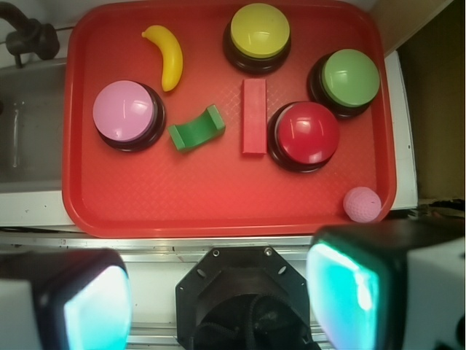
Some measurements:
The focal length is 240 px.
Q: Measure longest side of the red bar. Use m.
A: Estimated 0.092m.
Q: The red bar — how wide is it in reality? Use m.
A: The red bar: about 0.028m.
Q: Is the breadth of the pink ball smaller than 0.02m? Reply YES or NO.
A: NO.
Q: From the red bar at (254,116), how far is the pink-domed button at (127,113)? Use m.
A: Just about 0.148m.
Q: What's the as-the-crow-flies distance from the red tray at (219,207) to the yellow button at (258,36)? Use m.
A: About 0.207m.
